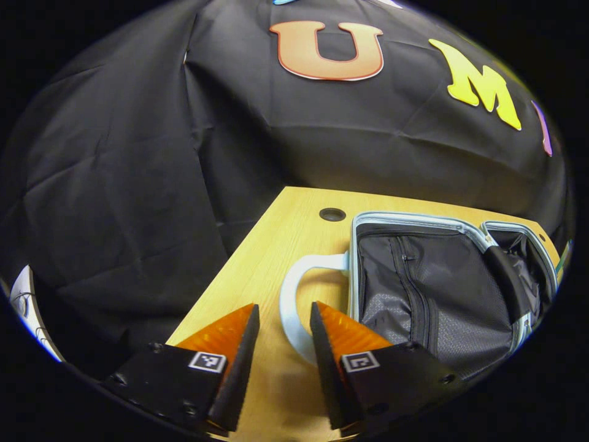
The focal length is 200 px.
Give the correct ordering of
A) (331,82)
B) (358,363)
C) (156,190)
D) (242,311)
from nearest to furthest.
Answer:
(358,363) < (242,311) < (331,82) < (156,190)

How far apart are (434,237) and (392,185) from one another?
0.252 m

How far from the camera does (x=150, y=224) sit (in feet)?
1.326

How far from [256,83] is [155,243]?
535 millimetres

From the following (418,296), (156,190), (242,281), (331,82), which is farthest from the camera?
(156,190)

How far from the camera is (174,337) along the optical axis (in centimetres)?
12.2

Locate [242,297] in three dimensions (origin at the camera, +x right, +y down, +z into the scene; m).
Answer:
(-0.053, 0.089, 0.180)

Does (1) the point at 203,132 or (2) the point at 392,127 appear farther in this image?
(1) the point at 203,132

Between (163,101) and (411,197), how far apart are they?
69.9 centimetres

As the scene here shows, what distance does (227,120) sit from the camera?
0.410 meters

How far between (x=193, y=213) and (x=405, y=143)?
1.850 feet

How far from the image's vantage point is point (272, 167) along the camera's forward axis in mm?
478

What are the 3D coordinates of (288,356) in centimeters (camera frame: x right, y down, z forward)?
(-0.4, 12.6, 12.3)

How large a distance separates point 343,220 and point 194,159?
0.386 meters

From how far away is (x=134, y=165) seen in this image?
1.093 feet

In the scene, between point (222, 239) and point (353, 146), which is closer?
point (353, 146)

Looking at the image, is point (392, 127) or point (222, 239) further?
point (222, 239)

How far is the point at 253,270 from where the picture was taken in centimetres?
21.9

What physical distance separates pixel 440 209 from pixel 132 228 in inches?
31.54

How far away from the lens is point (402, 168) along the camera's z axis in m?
0.405

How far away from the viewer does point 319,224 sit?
1.058 ft

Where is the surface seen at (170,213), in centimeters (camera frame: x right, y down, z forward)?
(-32.0, -2.2, 42.8)

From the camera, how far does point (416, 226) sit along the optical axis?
23.4cm
